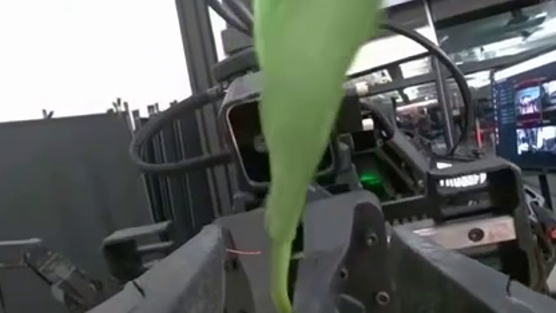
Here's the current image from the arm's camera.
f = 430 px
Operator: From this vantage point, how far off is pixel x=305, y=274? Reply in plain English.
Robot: I'd estimate 14.3 centimetres.
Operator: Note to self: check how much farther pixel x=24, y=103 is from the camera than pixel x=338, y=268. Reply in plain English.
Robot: Pixel x=24, y=103 is farther by 245.1 centimetres.
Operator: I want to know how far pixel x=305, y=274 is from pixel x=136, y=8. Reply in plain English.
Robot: Looks like 282.1 centimetres.
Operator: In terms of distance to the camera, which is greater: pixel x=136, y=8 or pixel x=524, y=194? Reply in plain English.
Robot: Farther: pixel x=136, y=8
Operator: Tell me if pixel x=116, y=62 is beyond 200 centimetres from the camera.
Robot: yes
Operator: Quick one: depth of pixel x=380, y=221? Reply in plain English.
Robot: The depth is 16.7 centimetres.
